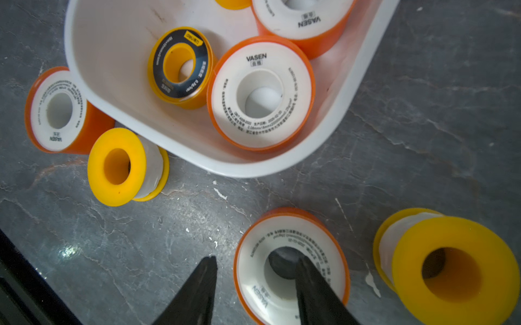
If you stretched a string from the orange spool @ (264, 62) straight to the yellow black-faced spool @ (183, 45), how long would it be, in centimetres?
About 6.6 centimetres, straight-line.
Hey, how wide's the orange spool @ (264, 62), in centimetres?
Somewhere near 7.2 centimetres.
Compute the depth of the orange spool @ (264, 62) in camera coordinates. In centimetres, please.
Approximately 12.1 centimetres.
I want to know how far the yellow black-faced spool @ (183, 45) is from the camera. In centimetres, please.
13.8 centimetres, roughly.
